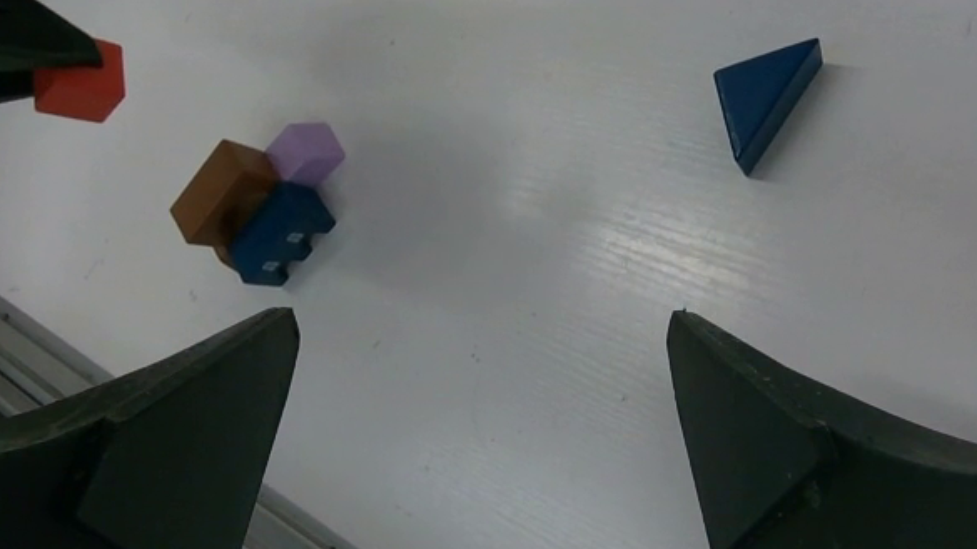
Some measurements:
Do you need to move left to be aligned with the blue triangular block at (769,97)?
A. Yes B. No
B
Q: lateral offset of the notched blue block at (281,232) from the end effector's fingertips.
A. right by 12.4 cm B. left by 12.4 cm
B
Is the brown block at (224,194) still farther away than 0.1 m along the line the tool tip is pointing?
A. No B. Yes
B
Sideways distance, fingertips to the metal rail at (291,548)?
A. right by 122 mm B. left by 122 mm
B
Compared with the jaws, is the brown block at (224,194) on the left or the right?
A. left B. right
A
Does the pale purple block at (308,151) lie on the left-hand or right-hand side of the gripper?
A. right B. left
B
